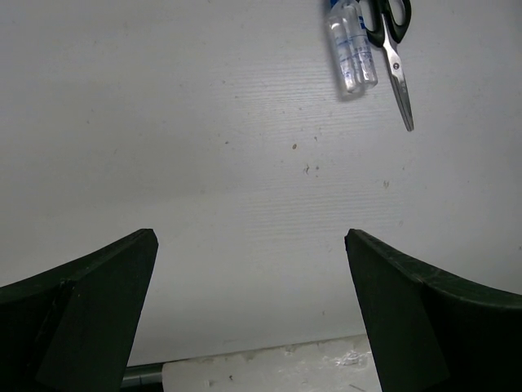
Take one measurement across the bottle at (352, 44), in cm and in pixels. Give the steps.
True size ≈ 3.6 cm
Endpoints: (332, 49), (368, 41)
Apparent size = √((368 - 332)² + (49 - 41)²) = 37 px
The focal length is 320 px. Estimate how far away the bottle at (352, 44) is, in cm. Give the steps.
Depth = focal length · true size / apparent size = 320 · 3.6 / 37 = 31.1 cm
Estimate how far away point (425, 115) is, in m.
0.35
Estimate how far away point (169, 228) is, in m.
0.32
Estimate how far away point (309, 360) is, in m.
0.33
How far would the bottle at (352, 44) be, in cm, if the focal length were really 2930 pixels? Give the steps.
Depth = focal length · true size / apparent size = 2930 · 3.6 / 37 = 285.1 cm
